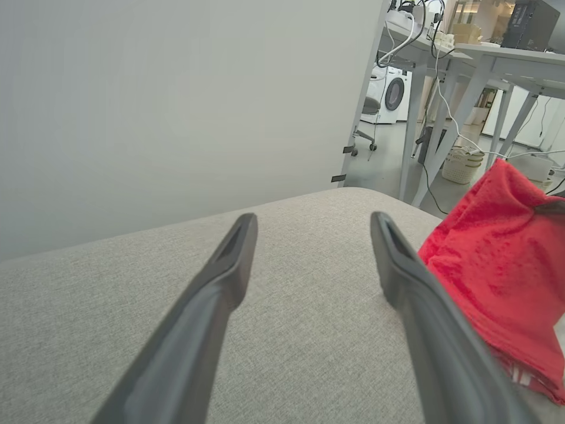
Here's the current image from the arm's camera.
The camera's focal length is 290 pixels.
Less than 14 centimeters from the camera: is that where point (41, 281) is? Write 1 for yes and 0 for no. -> 0
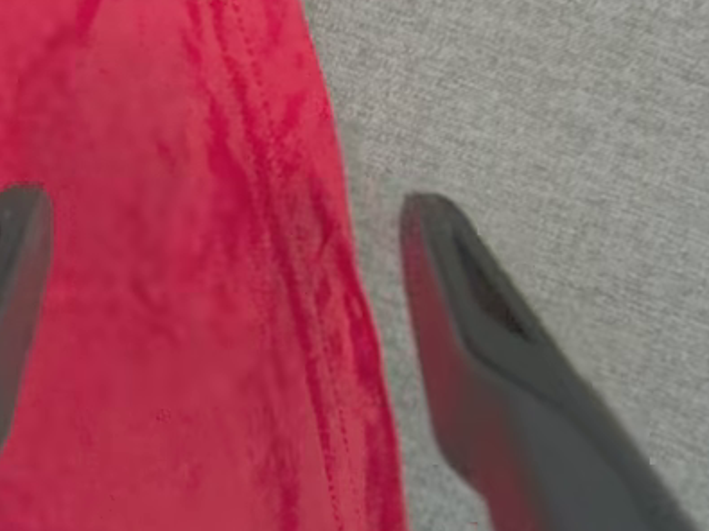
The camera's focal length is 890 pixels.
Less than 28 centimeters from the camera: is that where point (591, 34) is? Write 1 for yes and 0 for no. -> 1
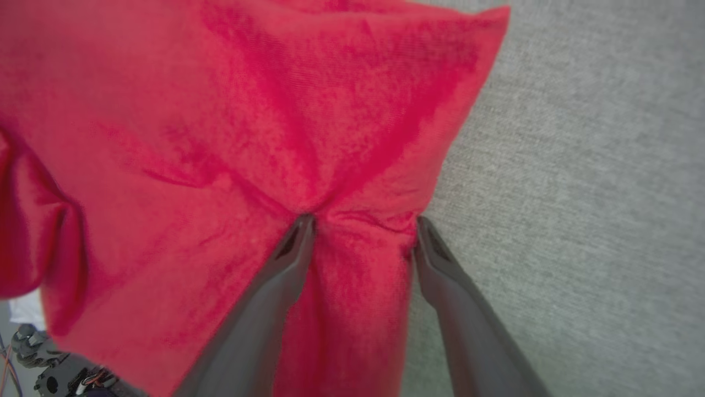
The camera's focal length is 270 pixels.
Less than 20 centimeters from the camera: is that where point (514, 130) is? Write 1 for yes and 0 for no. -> 1
